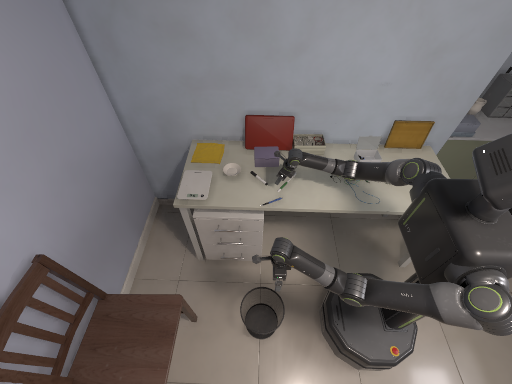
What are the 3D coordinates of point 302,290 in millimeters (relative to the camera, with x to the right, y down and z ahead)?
(335, 710, 1854)

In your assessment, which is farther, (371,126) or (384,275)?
(384,275)

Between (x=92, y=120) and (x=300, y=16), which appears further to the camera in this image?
(x=92, y=120)

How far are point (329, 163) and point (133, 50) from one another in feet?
3.775

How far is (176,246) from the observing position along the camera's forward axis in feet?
6.787

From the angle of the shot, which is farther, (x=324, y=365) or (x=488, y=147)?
(x=324, y=365)

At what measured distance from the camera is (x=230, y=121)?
1.638 meters

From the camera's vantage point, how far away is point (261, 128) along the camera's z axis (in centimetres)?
161.2

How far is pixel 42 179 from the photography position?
1089mm

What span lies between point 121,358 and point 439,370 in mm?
1798

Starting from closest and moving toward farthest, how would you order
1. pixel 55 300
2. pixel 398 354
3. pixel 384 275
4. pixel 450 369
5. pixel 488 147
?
pixel 488 147 → pixel 55 300 → pixel 398 354 → pixel 450 369 → pixel 384 275

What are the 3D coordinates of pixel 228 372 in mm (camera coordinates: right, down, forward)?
(-165, 1081, 1541)

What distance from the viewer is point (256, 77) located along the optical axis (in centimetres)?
141.3

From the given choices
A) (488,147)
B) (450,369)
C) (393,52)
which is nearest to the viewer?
(488,147)

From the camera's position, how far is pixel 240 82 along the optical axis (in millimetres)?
1437

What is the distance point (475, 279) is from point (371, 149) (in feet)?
3.596

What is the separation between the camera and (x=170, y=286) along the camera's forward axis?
1864 mm

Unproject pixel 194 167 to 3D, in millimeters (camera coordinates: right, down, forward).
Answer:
(-379, -151, 1585)

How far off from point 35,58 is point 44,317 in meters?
1.089

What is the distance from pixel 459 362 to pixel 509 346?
1.227ft

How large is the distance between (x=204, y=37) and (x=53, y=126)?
807mm

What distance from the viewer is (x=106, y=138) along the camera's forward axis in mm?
1530

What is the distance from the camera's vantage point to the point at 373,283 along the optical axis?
0.831m
